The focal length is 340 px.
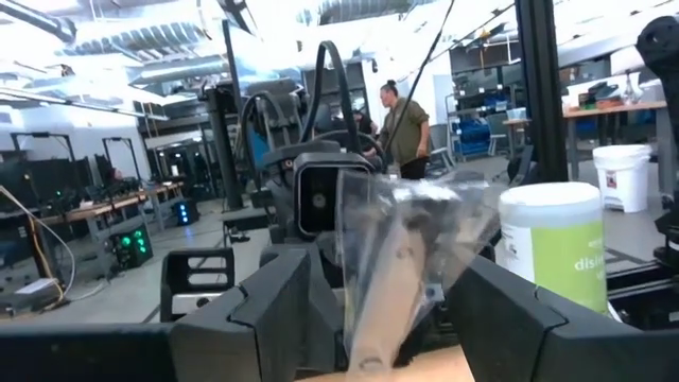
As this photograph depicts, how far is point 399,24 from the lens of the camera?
5.384 metres

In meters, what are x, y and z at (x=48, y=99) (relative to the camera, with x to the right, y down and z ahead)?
(-3.996, -1.295, 4.619)

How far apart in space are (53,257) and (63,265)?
13.0 centimetres

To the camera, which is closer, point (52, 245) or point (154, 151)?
point (52, 245)

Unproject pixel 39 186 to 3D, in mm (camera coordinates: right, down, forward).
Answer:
(-3253, -89, 3655)

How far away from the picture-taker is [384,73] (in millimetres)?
5516

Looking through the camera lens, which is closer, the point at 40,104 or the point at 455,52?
the point at 40,104

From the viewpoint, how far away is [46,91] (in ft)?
15.278

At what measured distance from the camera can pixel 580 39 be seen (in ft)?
13.696

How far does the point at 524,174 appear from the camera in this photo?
466mm

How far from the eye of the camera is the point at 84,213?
365.8 cm

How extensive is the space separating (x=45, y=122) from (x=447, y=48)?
5839mm

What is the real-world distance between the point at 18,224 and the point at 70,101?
2.089 meters

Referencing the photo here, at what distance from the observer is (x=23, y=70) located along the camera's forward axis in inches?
177.90

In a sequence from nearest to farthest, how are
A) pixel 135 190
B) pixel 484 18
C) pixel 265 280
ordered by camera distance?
pixel 265 280, pixel 135 190, pixel 484 18

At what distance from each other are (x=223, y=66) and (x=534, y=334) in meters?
5.943

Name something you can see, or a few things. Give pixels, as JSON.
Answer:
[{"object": "packet", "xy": [398, 249]}]

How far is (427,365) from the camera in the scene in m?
0.450
